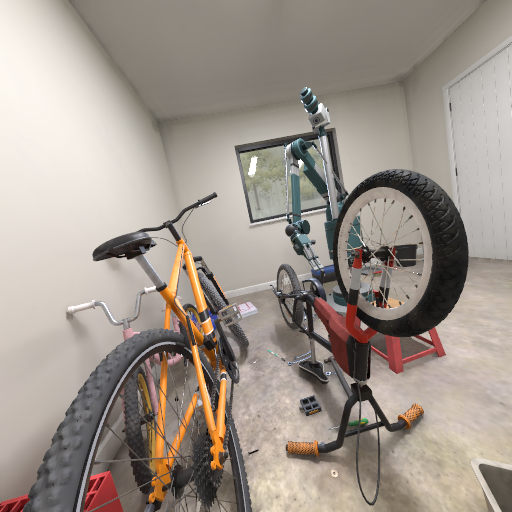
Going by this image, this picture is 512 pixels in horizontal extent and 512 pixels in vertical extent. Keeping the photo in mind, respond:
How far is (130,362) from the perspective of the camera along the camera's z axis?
1.280ft

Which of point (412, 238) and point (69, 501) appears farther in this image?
point (412, 238)

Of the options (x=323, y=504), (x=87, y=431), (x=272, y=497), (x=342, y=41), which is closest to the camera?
(x=87, y=431)

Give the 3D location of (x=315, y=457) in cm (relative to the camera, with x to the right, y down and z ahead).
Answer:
(21.1, 71.3, 68.2)

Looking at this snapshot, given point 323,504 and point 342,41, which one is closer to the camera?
point 323,504

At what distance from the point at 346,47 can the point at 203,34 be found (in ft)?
4.79

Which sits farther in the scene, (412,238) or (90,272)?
(412,238)

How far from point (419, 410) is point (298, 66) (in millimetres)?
2988

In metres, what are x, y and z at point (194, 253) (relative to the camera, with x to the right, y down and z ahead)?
(-0.865, -0.035, 2.712)

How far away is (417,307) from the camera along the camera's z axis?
0.41 metres

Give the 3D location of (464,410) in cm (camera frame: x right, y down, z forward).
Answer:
(79.1, 58.6, 73.1)

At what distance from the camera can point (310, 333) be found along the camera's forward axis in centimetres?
101.2

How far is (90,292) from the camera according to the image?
0.91 meters

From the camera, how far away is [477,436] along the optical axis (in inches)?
25.45

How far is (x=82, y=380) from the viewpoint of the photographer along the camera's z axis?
2.565 ft

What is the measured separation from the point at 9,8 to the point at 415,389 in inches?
94.27

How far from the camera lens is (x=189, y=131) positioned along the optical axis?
2.56 m

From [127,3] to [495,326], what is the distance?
122.11 inches

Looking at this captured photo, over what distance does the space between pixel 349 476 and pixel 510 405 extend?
2.202 ft

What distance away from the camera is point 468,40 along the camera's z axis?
197.2 cm

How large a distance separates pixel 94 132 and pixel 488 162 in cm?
354.6

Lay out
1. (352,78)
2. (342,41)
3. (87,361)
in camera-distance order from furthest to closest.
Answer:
(352,78)
(342,41)
(87,361)

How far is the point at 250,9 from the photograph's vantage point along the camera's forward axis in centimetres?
147.8
